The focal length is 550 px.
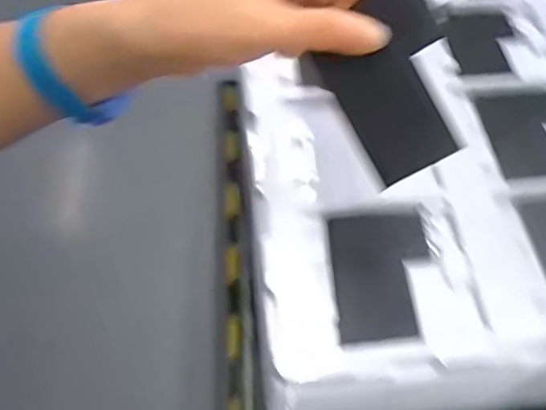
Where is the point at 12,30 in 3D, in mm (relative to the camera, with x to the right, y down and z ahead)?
(-141, -95, 304)

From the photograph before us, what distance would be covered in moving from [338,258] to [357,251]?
0.51 inches

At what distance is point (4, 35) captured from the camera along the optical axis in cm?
30.7

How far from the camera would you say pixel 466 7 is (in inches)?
18.38

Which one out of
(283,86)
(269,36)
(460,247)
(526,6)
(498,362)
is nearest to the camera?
(269,36)

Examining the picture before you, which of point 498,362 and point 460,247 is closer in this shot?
point 498,362

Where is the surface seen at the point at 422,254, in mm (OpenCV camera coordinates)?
(93, 31, 340)

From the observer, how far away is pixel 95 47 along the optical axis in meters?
0.284

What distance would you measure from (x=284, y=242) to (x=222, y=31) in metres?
0.135

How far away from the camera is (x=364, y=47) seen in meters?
0.268

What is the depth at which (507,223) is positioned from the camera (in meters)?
0.354

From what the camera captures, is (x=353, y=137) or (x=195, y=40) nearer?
(x=195, y=40)

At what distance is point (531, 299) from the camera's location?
32.0cm

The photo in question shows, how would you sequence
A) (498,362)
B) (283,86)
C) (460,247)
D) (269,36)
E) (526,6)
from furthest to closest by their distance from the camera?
(526,6) → (283,86) → (460,247) → (498,362) → (269,36)

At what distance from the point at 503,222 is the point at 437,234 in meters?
0.046

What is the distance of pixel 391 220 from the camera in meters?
0.353

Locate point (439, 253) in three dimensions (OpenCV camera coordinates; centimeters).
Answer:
(10.5, 3.1, 34.4)

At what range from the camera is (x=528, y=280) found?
0.327 m

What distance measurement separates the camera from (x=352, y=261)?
0.339 meters

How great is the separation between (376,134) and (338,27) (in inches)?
6.60

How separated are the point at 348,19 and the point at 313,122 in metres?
0.153

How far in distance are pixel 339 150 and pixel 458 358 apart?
177 mm

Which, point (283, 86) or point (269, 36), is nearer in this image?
point (269, 36)
